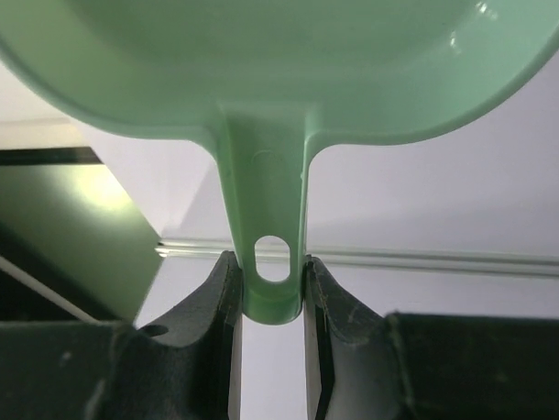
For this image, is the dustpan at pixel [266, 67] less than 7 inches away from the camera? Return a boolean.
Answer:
true
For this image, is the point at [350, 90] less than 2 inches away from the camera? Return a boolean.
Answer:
false
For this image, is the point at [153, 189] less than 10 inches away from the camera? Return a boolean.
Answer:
false
